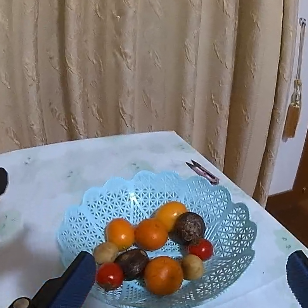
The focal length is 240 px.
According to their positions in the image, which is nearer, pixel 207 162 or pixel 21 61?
pixel 207 162

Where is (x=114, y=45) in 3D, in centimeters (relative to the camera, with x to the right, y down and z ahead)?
(-13.3, -34.2, 69.6)

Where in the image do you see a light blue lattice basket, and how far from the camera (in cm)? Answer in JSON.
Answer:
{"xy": [231, 220], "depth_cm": 26.8}

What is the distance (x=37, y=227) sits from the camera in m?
0.312

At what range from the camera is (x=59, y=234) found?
8.88 inches

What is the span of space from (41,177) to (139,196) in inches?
9.58

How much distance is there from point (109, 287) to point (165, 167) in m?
0.299

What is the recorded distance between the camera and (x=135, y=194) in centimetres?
33.0

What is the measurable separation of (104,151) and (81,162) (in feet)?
0.211

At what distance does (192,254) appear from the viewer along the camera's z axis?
23.0 centimetres

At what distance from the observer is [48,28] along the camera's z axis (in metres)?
0.655

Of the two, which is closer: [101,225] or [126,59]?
[101,225]

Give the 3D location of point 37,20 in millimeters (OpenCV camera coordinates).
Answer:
(-348, -393, 554)

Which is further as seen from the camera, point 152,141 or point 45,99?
point 45,99

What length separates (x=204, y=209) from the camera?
30.4cm

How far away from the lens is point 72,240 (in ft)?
0.780

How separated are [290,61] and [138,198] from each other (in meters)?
0.854

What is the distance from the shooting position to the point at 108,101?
80.0 centimetres
